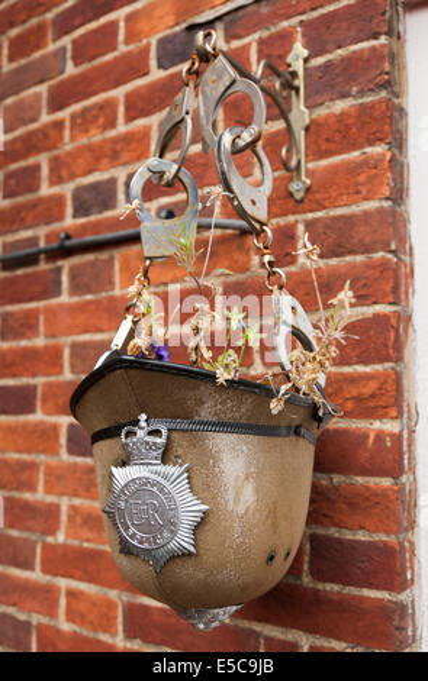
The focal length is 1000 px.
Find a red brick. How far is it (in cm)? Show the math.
Location: (334, 616)
Edges: (245, 604), (408, 628)
Size in the image = √((408 − 245)² + (628 − 604)²) = 165 px
Actual size ≈ 16.6 cm
Depth = focal length × actual size / size in the image = 1000 × 16.6 / 165 = 100.6 cm
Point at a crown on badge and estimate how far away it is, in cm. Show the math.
Location: (144, 442)
Edges: (126, 426), (161, 460)
Size in the image = √((161 − 126)² + (460 − 426)²) = 49 px
Actual size ≈ 4.1 cm
Depth = focal length × actual size / size in the image = 1000 × 4.1 / 49 = 83.7 cm
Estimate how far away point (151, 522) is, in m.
0.841
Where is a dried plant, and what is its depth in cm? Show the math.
Location: (324, 348)
Edges: (279, 412), (318, 248)
Size in the image = √((318 − 279)² + (412 − 248)²) = 169 px
Actual size ≈ 14.6 cm
Depth = focal length × actual size / size in the image = 1000 × 14.6 / 169 = 86.4 cm
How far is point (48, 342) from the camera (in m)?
1.322
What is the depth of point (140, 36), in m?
1.246
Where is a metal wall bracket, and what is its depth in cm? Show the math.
Location: (290, 112)
Edges: (270, 61), (302, 200)
Size in the image = √((302 − 270)² + (200 − 61)²) = 143 px
Actual size ≈ 15.4 cm
Depth = focal length × actual size / size in the image = 1000 × 15.4 / 143 = 107.7 cm
